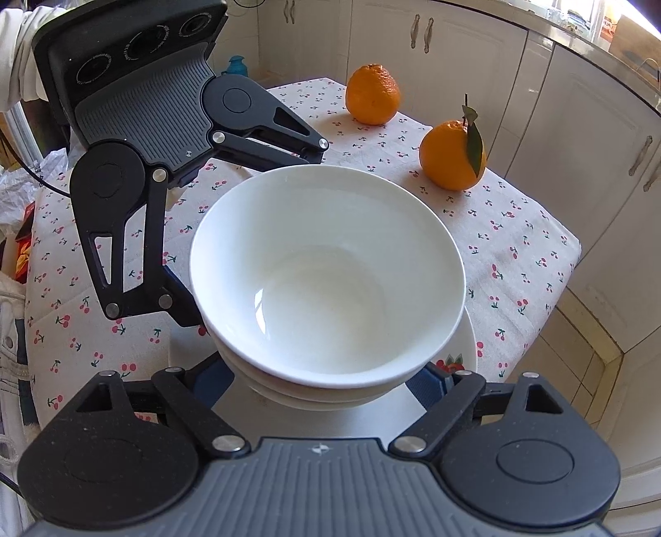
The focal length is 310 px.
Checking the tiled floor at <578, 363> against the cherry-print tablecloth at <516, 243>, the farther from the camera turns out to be the tiled floor.
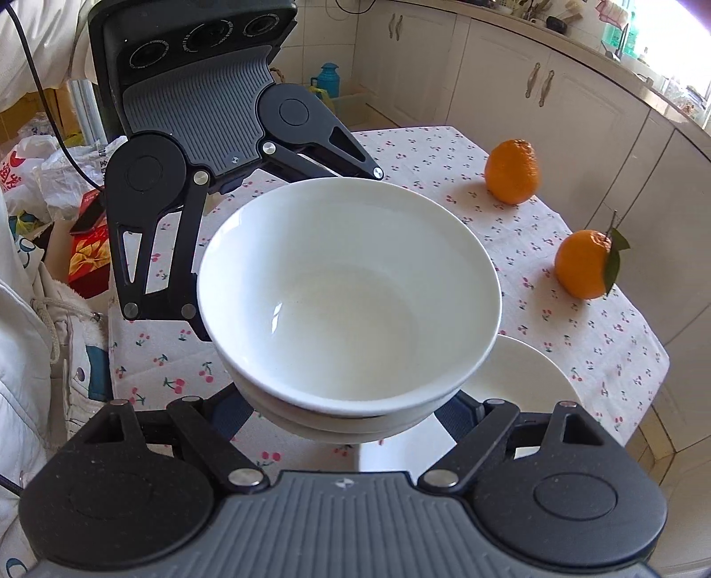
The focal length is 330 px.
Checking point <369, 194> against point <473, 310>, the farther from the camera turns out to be point <369, 194>.
